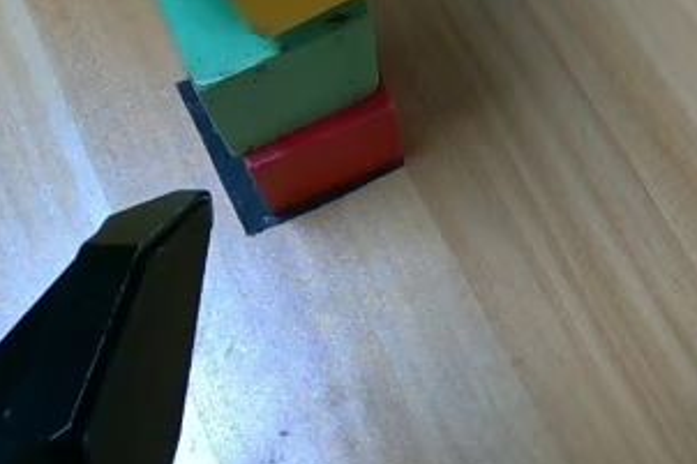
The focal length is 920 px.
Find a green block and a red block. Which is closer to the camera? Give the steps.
Green block: at (261, 88), depth ≈ 19.4 cm
Red block: at (349, 146), depth ≈ 23.2 cm
Depths: 19.4 < 23.2
Closer to the camera: green block
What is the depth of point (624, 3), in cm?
27.6
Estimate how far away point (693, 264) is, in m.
0.248
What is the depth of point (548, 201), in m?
0.256
